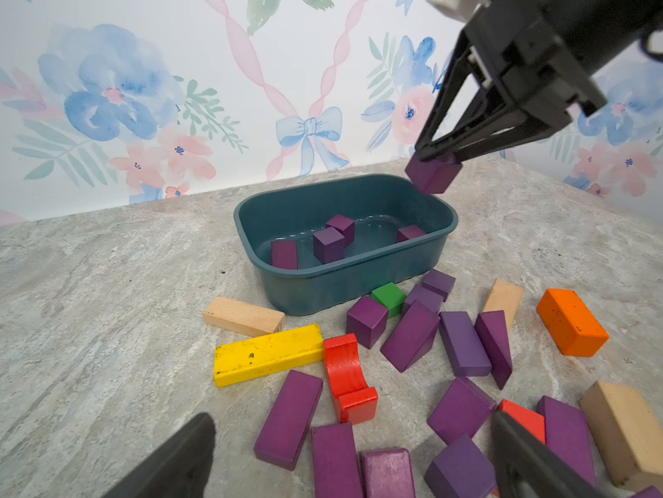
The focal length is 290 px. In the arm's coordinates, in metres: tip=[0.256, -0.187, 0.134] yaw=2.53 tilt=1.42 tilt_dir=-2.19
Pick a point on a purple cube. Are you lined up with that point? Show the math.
Purple cube: pixel (432, 176)
Going straight down, the gripper lands: below the picture
Error right in the picture ≈ 0.059 m
Error up in the picture ≈ 0.162 m
Picture right, in the arm's axes = (cos(yaw), sin(yaw)) = (cos(2.53), sin(2.53)) = (-0.819, 0.574)
Picture up, in the arm's axes = (-sin(yaw), cos(yaw)) = (-0.574, -0.819)
Move = error right · picture right + error up · picture up = 0.059 · (-0.819, 0.574) + 0.162 · (-0.574, -0.819) = (-0.141, -0.099) m
Target = tip + move = (0.256, -0.187) + (-0.141, -0.099) = (0.115, -0.286) m
Length of the move = √((-0.141)² + (-0.099)²) = 0.172 m
Lined up (within 0.02 m)? 0.172 ≥ 0.02, so no
